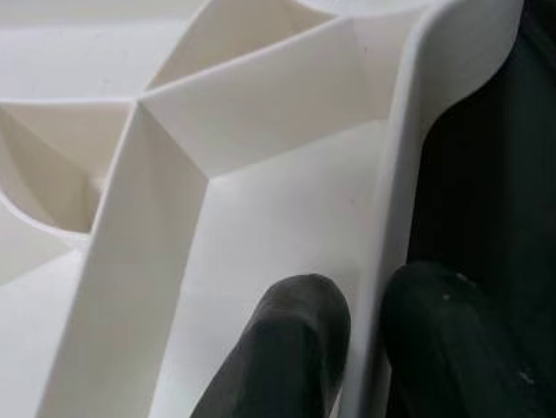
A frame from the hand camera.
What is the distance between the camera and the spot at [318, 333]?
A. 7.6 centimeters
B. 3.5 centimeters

A

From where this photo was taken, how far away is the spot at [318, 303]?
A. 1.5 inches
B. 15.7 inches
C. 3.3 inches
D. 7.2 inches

C

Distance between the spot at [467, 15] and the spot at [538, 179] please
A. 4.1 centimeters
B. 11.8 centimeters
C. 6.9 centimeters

A

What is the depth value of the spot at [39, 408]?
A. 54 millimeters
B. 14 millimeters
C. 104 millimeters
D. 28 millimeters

C

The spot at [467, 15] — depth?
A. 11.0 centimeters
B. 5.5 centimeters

A

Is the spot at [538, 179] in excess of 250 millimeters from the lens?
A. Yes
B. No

B

